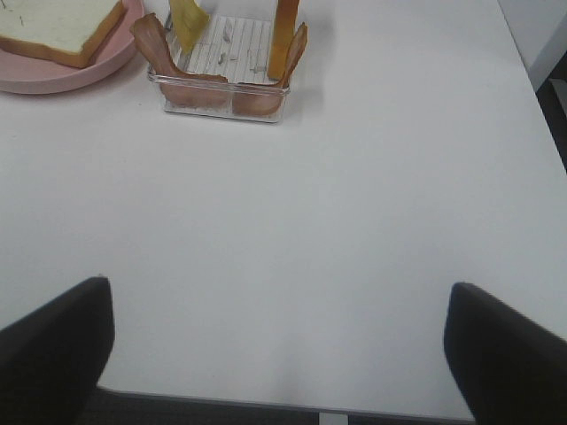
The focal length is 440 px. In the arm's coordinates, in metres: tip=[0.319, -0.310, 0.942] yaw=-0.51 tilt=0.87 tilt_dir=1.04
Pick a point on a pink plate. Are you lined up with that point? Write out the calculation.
Pink plate: pixel (28, 75)
Going straight down, the gripper lands at: (266, 389)
Gap right in the picture ~ -0.241 m
Gap up in the picture ~ 0.292 m
Picture right, in the arm's axes = (cos(yaw), sin(yaw)) = (cos(-0.51), sin(-0.51)) = (0.873, -0.488)
Picture up, in the arm's axes = (-sin(yaw), cos(yaw)) = (0.488, 0.873)
Move = gap right * picture right + gap up * picture up = -0.241 * (0.873, -0.488) + 0.292 * (0.488, 0.873) = (-0.068, 0.373) m
Target = tip + move = (0.319, -0.310) + (-0.068, 0.373) = (0.251, 0.063) m
Distance to move = sqrt((-0.068)**2 + 0.373**2) = 0.379 m
Lined up (within 0.02 m)? 0.379 >= 0.02, so no
